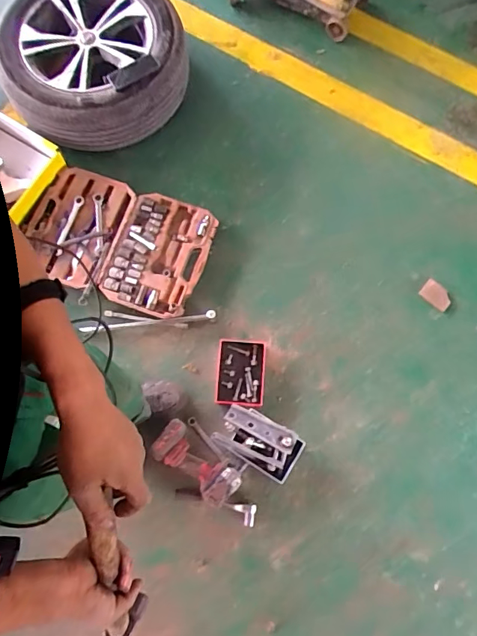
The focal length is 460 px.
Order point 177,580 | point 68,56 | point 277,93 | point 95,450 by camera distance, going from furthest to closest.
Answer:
point 277,93, point 68,56, point 177,580, point 95,450

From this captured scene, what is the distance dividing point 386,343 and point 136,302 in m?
0.788

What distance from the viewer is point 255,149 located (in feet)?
5.008

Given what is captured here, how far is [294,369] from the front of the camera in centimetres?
139.5

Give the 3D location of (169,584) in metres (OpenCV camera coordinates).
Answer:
(-0.190, 0.736, 1.275)

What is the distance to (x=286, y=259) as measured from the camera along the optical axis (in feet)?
4.899

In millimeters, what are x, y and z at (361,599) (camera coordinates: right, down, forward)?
(336, 767, 1257)

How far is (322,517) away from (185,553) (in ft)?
1.326

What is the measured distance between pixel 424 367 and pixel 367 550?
1.827 feet

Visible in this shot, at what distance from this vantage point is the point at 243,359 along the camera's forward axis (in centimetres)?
141.0

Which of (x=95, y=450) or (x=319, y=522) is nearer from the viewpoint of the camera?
(x=95, y=450)

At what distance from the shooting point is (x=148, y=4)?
1405 millimetres

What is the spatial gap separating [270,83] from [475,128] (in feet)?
2.375

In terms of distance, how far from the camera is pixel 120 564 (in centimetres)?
55.0

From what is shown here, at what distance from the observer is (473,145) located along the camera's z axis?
1.573 metres

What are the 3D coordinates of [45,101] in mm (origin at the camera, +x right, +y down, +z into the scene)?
(-576, -646, 1377)

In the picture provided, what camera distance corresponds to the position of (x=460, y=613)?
1.251 metres

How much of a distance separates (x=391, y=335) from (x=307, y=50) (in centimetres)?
104.2

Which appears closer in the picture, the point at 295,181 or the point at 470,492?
the point at 470,492

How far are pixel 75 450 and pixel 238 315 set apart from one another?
3.400 feet

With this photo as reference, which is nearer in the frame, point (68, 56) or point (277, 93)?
point (68, 56)

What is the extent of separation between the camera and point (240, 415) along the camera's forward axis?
1327 mm

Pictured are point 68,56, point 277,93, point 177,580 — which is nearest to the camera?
point 177,580
